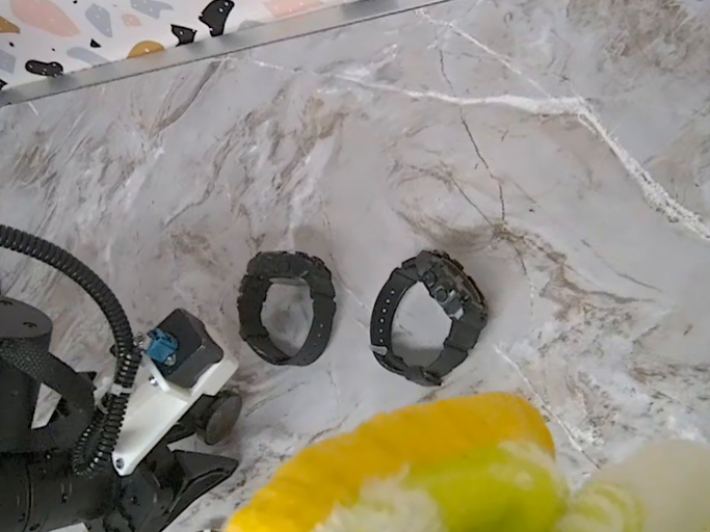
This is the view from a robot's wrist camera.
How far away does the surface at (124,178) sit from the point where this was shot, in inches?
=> 28.0
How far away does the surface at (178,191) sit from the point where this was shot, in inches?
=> 26.2
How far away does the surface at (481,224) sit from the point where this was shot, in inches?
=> 19.5
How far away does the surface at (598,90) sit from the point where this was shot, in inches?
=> 19.3
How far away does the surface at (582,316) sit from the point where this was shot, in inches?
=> 16.9
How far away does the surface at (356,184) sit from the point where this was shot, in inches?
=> 22.3
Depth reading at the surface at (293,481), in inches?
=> 3.7
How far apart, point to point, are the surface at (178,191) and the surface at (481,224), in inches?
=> 11.9
